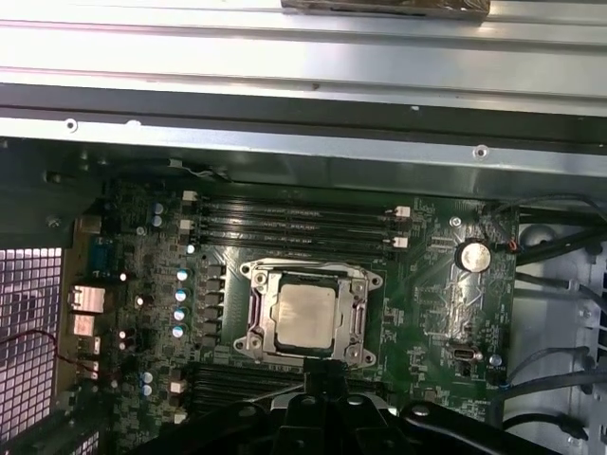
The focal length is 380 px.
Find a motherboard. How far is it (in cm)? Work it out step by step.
Pixel: (234, 282)
Edges: (80, 318), (510, 308)
Apparent size = √((510 - 80)² + (318 - 308)²) = 430 px
Physical size ≈ 30.2 cm
Depth = focal length · physical size / apparent size = 380 · 30.2 / 430 = 26.7 cm
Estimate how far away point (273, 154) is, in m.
0.129
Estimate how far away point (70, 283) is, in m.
0.259
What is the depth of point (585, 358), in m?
0.268
